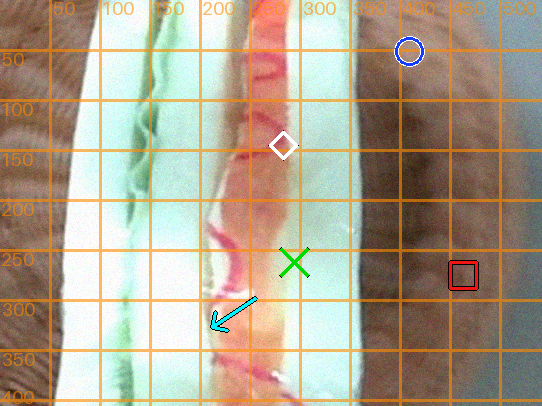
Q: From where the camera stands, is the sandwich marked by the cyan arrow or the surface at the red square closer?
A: sandwich marked by the cyan arrow
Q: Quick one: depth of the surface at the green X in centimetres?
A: 12.7
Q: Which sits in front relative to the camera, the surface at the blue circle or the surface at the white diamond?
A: surface at the white diamond
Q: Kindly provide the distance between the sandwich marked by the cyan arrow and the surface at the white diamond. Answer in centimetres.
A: 3.3
